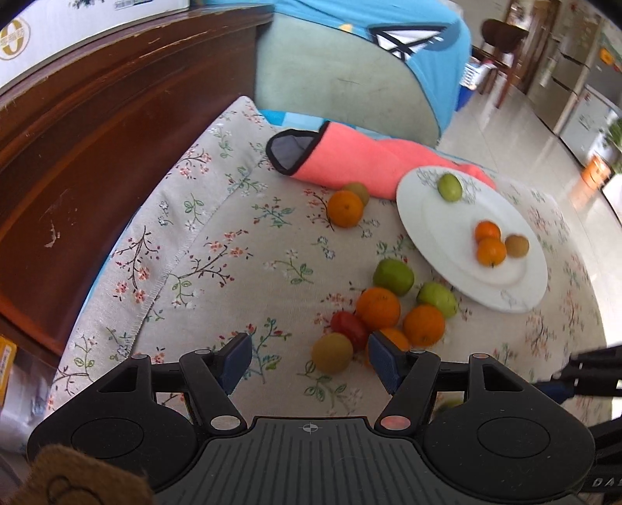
Prompt: closer to camera: the spot at (423, 326) or the spot at (513, 404)?
Response: spot at (513, 404)

Prompt: I need to know which is nearer the camera, the spot at (242, 324) or the spot at (319, 413).
Response: spot at (319, 413)

Prompt: Could you work out the distance between the spot at (319, 413) and the spot at (215, 284), in centimeters? Digits only.
Response: 12.3

Prompt: Work out whether the spot at (215, 284) or the spot at (214, 94) is the more distant one.
Response: spot at (214, 94)

Prompt: Quick sanity check: the spot at (484, 318) more than 38 centimetres out from the camera? Yes or no?
Response: No.

